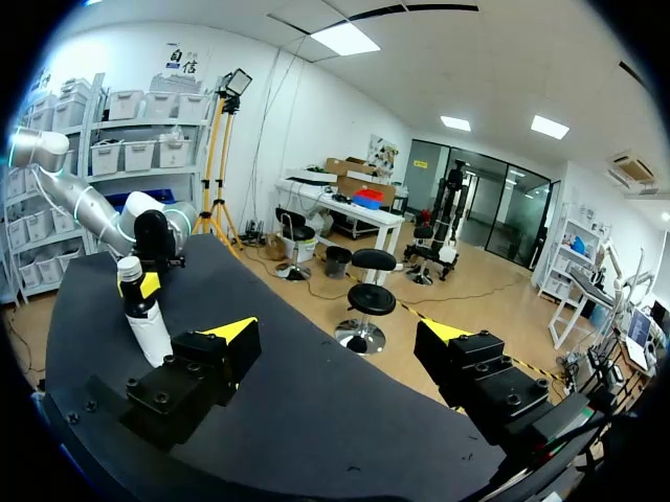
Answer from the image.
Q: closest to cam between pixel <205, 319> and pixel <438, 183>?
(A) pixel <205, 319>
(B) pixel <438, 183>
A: A
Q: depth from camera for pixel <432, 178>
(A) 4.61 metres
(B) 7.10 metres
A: A
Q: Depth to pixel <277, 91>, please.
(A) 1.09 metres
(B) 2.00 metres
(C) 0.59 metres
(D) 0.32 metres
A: B
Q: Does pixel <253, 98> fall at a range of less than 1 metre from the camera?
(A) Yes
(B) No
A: B
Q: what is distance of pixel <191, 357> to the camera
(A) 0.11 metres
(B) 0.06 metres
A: B
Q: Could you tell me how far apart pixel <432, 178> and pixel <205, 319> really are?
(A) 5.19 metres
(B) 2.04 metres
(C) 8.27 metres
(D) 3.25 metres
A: A
